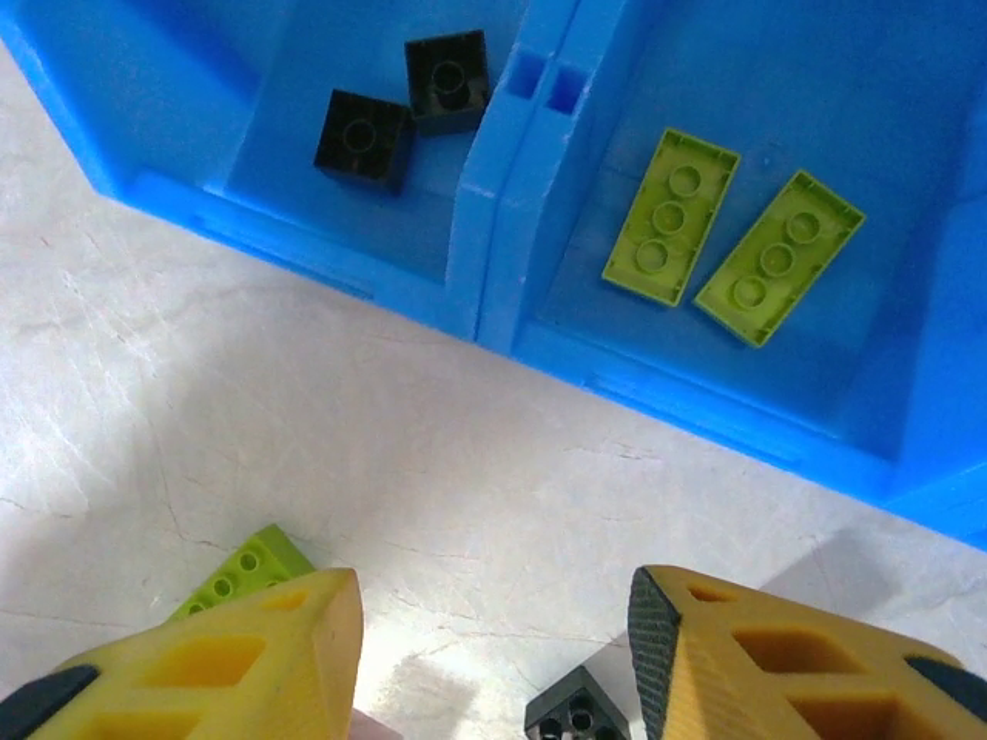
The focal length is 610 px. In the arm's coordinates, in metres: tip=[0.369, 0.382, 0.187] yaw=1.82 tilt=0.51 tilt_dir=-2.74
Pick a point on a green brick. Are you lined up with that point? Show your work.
Green brick: pixel (266, 561)
Spot straight below the gripper: (528, 473)
Error right in the image: about -0.109 m
Error up in the image: about -0.034 m
Image right, in the arm's axes = (cos(yaw), sin(yaw)) = (cos(1.82), sin(1.82)) = (-0.247, 0.969)
Image up, in the arm's axes = (-sin(yaw), cos(yaw)) = (-0.969, -0.247)
Move = error right * image right + error up * image up = -0.109 * (-0.247, 0.969) + (-0.034) * (-0.969, -0.247) = (0.060, -0.097) m
Goal = tip + move = (0.369, 0.382) + (0.060, -0.097) = (0.429, 0.285) m
Length of the move = sqrt(0.060^2 + (-0.097)^2) = 0.114 m
Lined up (within 0.02 m)? 0.114 >= 0.02, so no
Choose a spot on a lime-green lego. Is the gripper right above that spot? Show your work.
Lime-green lego: pixel (690, 170)
Spot straight below the gripper: (528, 473)
Error right in the image: about 0.067 m
Error up in the image: about 0.122 m
Image right, in the arm's axes = (cos(yaw), sin(yaw)) = (cos(1.82), sin(1.82)) = (-0.247, 0.969)
Image up, in the arm's axes = (-sin(yaw), cos(yaw)) = (-0.969, -0.247)
Move = error right * image right + error up * image up = 0.067 * (-0.247, 0.969) + 0.122 * (-0.969, -0.247) = (-0.135, 0.035) m
Goal = tip + move = (0.369, 0.382) + (-0.135, 0.035) = (0.234, 0.417) m
Length of the move = sqrt((-0.135)^2 + 0.035^2) = 0.139 m
Lined up (within 0.02 m)? 0.139 >= 0.02, so no
